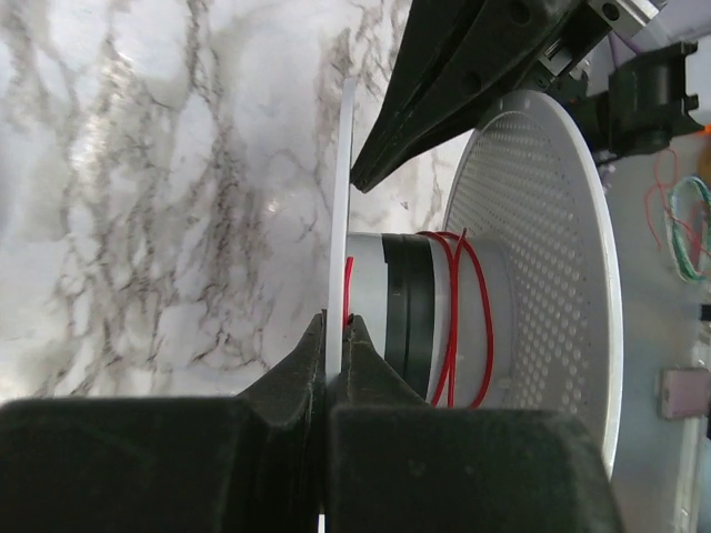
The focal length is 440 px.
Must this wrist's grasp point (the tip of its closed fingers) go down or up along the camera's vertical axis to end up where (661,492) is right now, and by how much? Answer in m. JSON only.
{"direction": "down", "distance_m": 0.325}

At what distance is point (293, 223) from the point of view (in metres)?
0.331

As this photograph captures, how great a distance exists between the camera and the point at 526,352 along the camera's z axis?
0.492 feet

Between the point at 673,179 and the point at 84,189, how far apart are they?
0.824 metres

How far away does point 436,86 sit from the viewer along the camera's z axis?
0.168 metres

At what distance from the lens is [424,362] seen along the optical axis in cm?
15.9

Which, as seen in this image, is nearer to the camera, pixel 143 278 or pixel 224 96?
pixel 143 278

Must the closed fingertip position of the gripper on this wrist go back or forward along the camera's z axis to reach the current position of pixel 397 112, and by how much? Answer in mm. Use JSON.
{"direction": "forward", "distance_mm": 35}

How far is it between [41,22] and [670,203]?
0.822 metres

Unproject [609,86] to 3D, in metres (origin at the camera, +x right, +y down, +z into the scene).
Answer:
(0.252, -0.187, 0.433)

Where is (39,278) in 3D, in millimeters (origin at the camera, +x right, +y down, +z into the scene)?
(-180, 4, 243)

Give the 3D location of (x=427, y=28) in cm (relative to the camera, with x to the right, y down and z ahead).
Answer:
(2.5, -8.9, 15.8)

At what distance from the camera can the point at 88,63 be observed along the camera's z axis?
0.843 feet

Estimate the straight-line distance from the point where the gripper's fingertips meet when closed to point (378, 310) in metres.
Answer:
0.017

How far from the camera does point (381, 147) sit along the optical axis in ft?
0.646

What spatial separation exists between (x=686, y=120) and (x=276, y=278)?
1.252ft

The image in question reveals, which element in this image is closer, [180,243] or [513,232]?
[513,232]

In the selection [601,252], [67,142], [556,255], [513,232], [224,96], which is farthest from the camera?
[224,96]

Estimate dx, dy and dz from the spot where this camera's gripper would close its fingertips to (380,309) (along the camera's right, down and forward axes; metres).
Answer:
(0.014, -0.005, 0.010)

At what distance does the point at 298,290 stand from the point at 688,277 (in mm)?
731

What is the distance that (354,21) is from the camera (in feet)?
1.197

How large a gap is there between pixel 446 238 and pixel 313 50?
0.237 metres

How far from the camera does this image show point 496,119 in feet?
0.602

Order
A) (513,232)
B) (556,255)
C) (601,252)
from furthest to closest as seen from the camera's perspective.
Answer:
(513,232) > (556,255) > (601,252)

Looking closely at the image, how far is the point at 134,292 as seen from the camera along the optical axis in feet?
0.885

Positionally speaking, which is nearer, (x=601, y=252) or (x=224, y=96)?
(x=601, y=252)

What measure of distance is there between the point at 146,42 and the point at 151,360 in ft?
0.664
